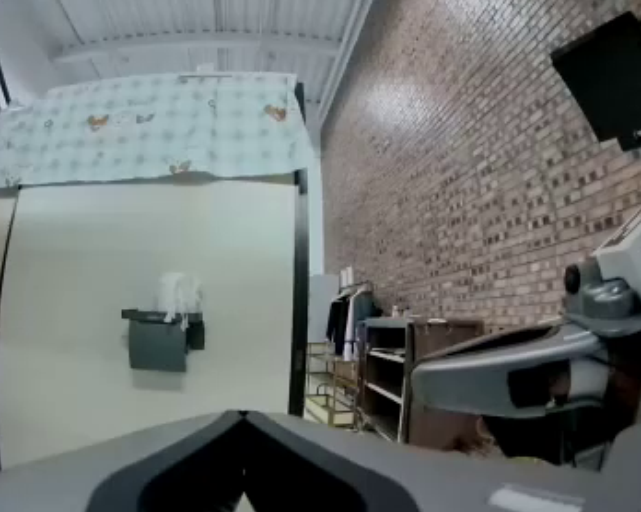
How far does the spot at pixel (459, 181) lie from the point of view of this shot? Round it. approximately 2.22 meters
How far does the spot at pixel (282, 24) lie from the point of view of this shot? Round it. approximately 4.19 meters
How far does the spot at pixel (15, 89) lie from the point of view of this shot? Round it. approximately 2.38 meters
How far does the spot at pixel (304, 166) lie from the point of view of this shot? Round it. approximately 0.72 meters
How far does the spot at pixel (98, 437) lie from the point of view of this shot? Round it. approximately 0.47 meters
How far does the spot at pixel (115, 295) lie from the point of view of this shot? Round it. approximately 0.56 meters
